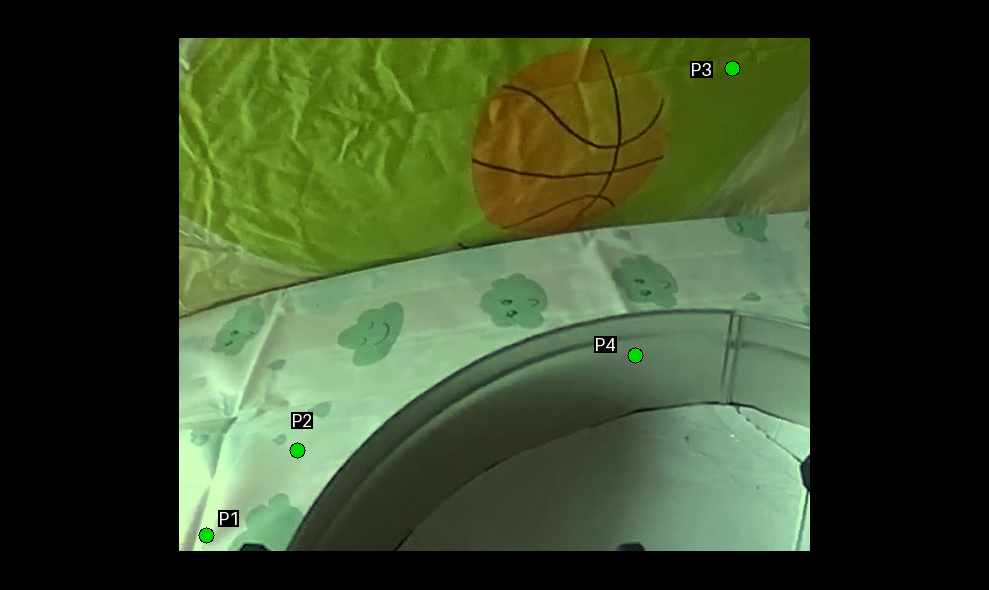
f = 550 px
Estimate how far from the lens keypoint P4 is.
22.6 centimetres
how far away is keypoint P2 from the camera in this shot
27.0 centimetres
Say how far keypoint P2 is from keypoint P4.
18.1 centimetres
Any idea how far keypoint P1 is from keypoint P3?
44.6 centimetres
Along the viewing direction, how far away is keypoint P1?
22.5 centimetres
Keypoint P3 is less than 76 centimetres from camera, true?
yes
